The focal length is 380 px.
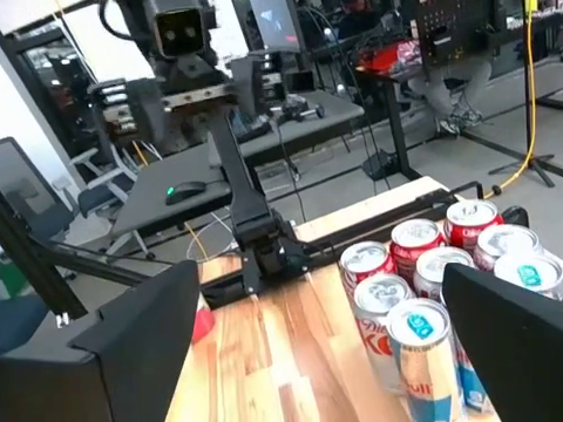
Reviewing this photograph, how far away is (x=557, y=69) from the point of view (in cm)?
341.5

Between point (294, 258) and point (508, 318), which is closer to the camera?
point (508, 318)

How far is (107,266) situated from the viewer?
0.66m

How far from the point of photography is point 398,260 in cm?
43.4

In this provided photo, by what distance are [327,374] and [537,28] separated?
2647mm

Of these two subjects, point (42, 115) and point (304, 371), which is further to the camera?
point (42, 115)

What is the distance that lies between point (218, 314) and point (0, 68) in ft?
10.56

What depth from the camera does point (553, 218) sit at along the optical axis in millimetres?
1848

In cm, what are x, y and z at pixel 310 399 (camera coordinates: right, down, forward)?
(3.8, 24.4, 49.0)

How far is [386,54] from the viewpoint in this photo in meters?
2.54

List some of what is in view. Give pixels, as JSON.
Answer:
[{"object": "cans", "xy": [428, 294]}]

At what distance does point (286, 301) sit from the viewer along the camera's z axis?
67.2cm

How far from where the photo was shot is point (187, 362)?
0.62 m

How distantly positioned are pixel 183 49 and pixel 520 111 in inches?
132.90

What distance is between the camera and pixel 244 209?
668mm

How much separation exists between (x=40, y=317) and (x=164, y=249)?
4.040 feet

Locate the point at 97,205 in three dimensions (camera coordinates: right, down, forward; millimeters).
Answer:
(-1371, -39, 2880)

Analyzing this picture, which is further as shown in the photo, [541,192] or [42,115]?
[42,115]
